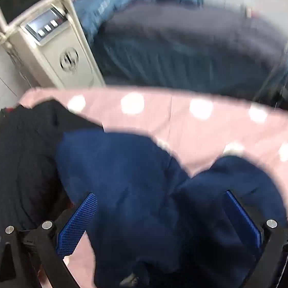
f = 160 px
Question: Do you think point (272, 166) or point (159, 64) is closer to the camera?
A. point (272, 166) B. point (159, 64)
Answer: A

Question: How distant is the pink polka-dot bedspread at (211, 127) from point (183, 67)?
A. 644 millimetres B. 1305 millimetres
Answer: A

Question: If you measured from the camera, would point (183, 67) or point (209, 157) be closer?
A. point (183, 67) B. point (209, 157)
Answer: B

